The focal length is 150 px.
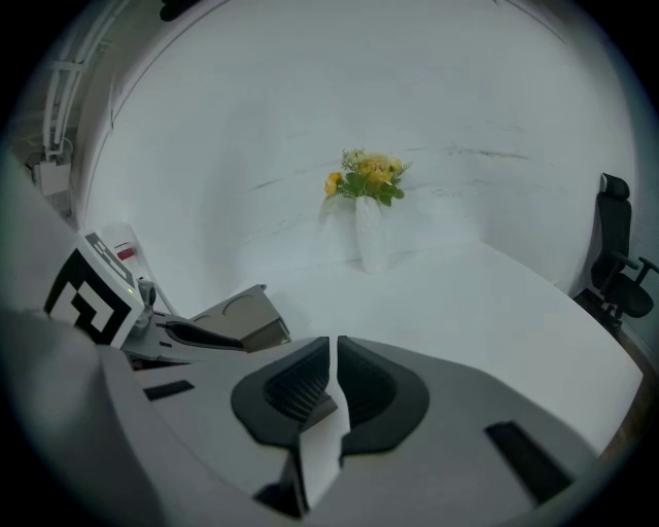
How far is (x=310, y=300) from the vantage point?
372 mm

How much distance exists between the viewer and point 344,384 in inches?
3.59

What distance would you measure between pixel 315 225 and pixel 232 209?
1.004ft

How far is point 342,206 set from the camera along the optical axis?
0.45 meters

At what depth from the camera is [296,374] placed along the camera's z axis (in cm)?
6.7

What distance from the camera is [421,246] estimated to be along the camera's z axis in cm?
47.7

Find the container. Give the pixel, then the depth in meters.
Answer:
(245,318), 0.268 meters

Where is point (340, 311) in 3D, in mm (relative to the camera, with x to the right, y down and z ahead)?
(15, 102, 315)

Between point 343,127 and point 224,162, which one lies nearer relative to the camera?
point 343,127

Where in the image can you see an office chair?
(618, 252)

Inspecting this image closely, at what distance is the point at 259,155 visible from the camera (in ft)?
1.29

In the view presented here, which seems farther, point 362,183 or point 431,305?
point 362,183

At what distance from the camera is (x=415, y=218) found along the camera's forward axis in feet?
1.45

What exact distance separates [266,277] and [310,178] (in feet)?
1.22

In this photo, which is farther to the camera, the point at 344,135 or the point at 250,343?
the point at 344,135

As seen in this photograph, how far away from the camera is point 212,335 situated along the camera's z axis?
148 millimetres

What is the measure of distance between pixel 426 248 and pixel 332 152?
0.42 m

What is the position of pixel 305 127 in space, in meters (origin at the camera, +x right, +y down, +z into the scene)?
(-0.078, -0.382, 0.354)

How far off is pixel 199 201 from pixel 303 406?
0.71 m
